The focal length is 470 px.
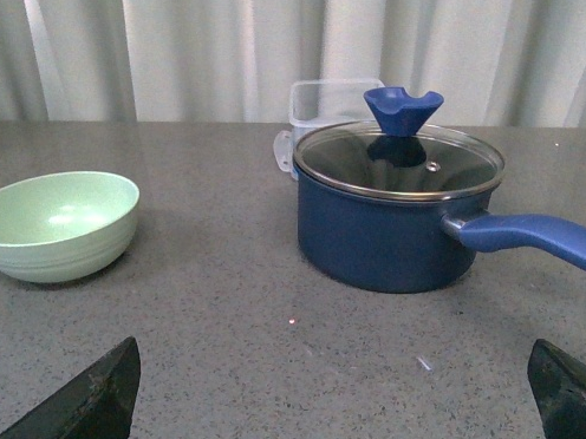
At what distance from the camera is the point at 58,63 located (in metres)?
0.752

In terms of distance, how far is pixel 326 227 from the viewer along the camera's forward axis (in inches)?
14.65

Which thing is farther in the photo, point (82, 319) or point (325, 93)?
point (325, 93)

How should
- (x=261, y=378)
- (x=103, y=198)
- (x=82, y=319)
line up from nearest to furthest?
1. (x=261, y=378)
2. (x=82, y=319)
3. (x=103, y=198)

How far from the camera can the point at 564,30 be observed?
733 mm

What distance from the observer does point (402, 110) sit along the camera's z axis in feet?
1.177

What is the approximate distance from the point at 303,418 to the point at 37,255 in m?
0.223

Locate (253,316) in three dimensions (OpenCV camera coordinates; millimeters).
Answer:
(-30, 73, 349)

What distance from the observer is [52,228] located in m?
0.435

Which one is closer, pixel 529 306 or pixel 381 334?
pixel 381 334

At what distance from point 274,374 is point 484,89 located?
0.631 meters

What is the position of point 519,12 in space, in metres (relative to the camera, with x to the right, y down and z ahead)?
(0.337, -0.308, 0.717)

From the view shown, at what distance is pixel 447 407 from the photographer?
0.275m

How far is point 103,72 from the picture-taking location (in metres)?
0.783

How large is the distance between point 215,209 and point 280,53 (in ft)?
1.121

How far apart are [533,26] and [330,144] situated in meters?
0.530

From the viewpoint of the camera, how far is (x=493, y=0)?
2.255ft

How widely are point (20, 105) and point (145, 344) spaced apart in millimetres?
679

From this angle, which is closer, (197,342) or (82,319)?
(197,342)

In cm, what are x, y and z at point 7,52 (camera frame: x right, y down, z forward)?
(-46.7, -27.3, 77.2)

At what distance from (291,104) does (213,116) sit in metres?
0.179

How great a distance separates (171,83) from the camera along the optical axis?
2.531ft

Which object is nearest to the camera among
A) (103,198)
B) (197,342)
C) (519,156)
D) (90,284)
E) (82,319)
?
(197,342)
